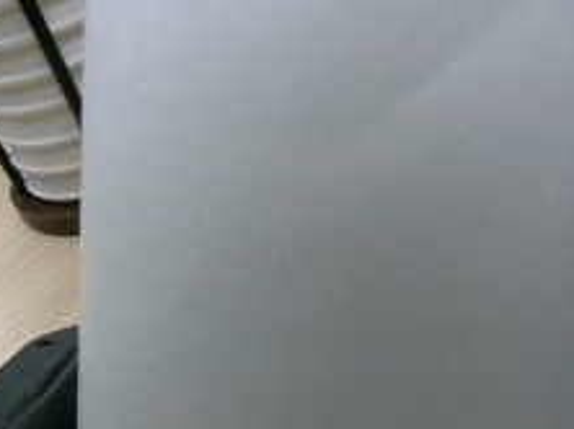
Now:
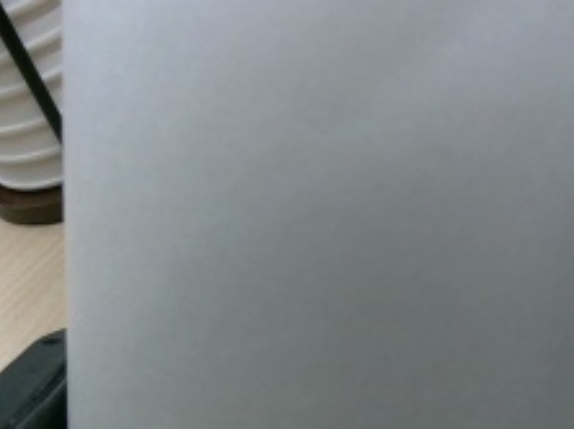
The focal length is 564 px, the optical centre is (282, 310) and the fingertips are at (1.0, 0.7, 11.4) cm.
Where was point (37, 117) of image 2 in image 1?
[74, 131]
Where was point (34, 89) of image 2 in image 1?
[73, 103]
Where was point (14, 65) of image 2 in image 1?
[54, 81]
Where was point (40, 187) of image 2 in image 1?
[72, 198]
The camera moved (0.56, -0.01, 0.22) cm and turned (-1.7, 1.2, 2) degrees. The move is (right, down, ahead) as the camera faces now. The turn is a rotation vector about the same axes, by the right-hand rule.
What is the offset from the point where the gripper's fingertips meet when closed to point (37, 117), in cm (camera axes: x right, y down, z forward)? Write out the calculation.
In image 1: (74, 131)
Lens distortion: small
Without the rotation = (74, 131) rotated by (1.7, -1.2, -2) degrees = (52, 119)
Shift in x = 52 − 37 = 15 px
Pixels from centre = 52 − 282 = -230 px
Depth = (focal length × move right − pixels from centre × move ahead) ÷ shift = (564 × 0.56 − (-230) × 0.22) ÷ 15 = (315.84 − (-50.6)) ÷ 15 = 366.44 ÷ 15 = 24.4 cm
Right of the camera = (x − centre x) × depth ÷ focal length = (37 − 282) × 24.4 ÷ 564 = -10.6 cm
Down from the camera = (y − centre y) × depth ÷ focal length = (117 − 310) × 24.4 ÷ 564 = -8.3 cm
From the fingertips = (right, down, depth) − fingertips = (-10.6, -8.3, 24.4) − (1.0, 0.7, 11.4) = (-11.6, -9.0, 13.0) cm
Would the fingertips close on that exact spot? no
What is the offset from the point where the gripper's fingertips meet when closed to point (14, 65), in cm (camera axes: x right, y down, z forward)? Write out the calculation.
In image 1: (54, 81)
Lens distortion: small, but there's too little parallax to triangulate reliably
Depth by eye ≈ 22.7 cm
Right of the camera ≈ -10.9 cm
Down from the camera ≈ -10.0 cm
From the fingertips = (right, down, depth) − fingertips = (-10.9, -10.0, 22.7) − (1.0, 0.7, 11.4) = (-11.9, -10.7, 11.3) cm
Would the fingertips close on that exact spot? no
